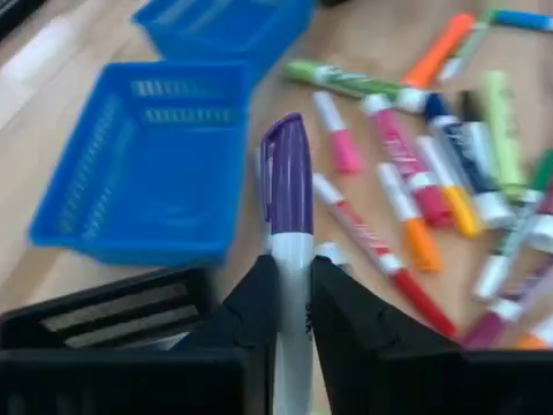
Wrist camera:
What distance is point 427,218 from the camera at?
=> approximately 25.3 cm
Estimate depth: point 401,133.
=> approximately 29.0 cm
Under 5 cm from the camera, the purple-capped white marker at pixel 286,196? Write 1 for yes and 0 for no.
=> 0
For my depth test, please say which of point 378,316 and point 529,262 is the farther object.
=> point 529,262
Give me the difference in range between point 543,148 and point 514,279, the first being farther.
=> approximately 5.4 cm
